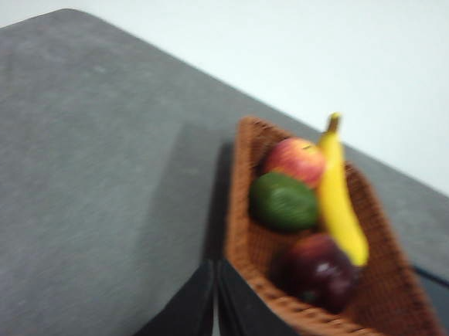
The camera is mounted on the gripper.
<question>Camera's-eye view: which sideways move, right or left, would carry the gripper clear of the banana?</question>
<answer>left</answer>
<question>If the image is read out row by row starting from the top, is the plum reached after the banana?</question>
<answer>yes</answer>
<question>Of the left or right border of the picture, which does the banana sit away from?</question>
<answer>left</answer>
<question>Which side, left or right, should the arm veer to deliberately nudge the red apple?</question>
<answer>right</answer>
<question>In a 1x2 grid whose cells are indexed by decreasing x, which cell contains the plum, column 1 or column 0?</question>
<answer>column 0</answer>
